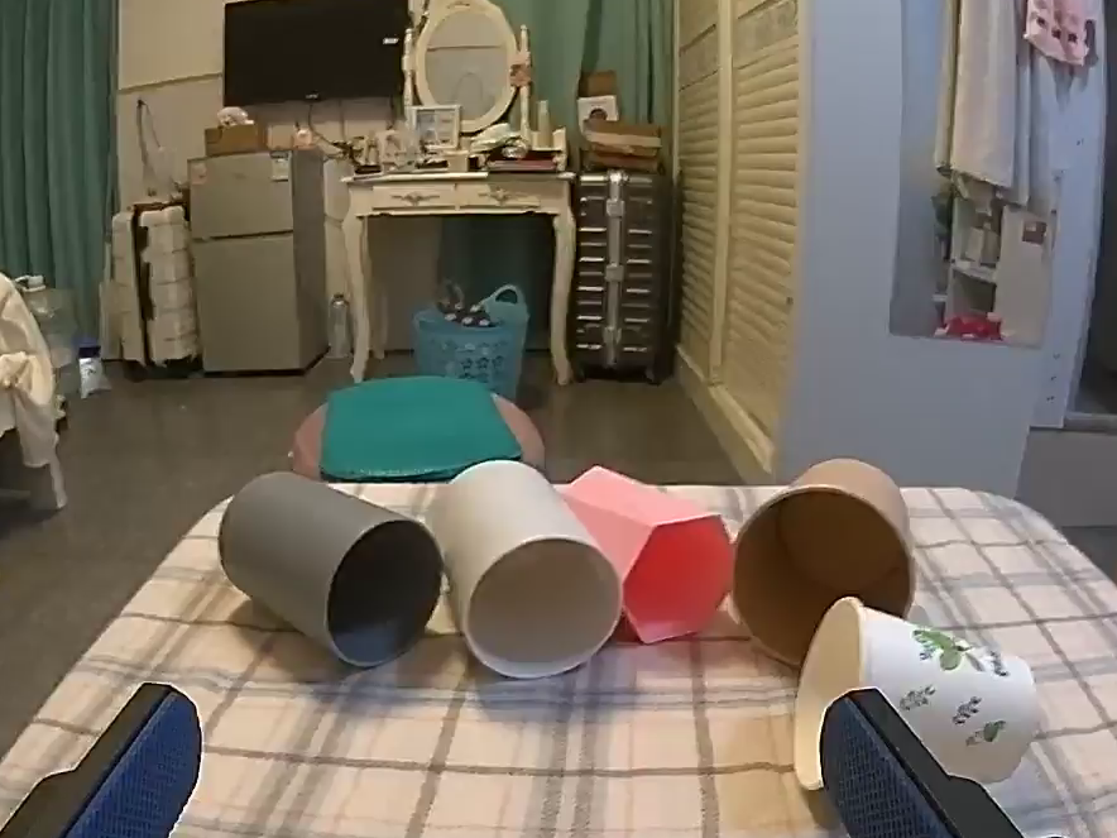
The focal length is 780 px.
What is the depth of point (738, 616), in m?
0.351
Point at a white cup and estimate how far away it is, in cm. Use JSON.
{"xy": [532, 582], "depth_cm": 32.8}
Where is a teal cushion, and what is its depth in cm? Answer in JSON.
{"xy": [420, 427], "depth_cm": 78.7}
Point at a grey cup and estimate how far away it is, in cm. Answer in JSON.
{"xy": [300, 542], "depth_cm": 33.7}
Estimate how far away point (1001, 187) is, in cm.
118.7
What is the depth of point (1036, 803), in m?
0.237
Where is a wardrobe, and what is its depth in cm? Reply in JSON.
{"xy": [834, 166], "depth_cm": 127.6}
